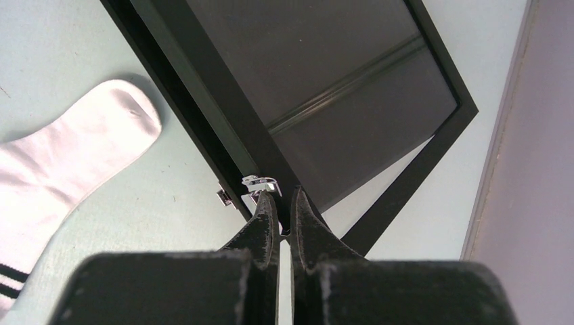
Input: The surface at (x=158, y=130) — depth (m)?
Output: 0.312 meters from the camera.
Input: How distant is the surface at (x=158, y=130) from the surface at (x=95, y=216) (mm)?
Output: They're about 117 millimeters apart.
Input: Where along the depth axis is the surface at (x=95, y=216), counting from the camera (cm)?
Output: It's about 31.5 centimeters away.
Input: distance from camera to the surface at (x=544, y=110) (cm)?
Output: The depth is 39.9 centimeters.
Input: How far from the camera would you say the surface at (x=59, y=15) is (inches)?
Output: Close to 11.9 inches.
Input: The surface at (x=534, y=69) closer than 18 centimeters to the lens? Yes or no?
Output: No
